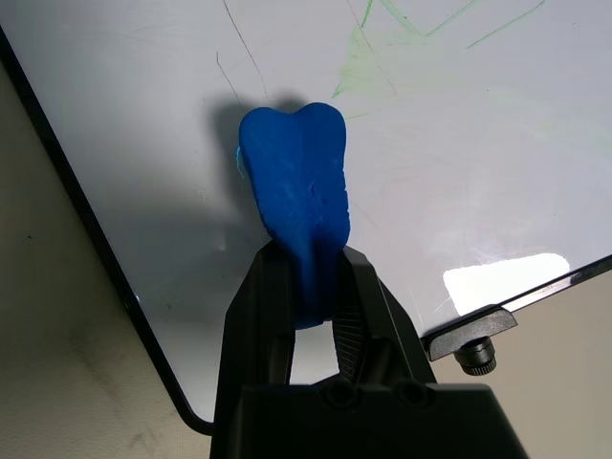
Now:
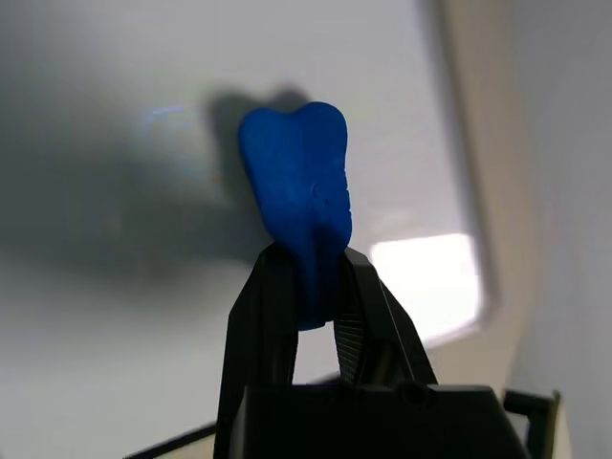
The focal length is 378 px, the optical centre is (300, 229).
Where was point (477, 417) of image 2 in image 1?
on the gripper
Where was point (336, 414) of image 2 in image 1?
on the gripper
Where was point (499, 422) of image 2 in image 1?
on the gripper
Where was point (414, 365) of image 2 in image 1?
on the gripper
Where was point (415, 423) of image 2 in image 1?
on the gripper
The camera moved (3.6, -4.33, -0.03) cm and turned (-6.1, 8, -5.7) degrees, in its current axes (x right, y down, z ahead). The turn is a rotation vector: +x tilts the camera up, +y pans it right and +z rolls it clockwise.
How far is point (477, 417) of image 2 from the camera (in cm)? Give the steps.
In image 1: it moves with the camera, so can't triangulate
Estimated depth ~ 6.6 cm
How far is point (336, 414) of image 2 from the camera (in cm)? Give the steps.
In image 1: it moves with the camera, so can't triangulate
Estimated depth ~ 6.3 cm
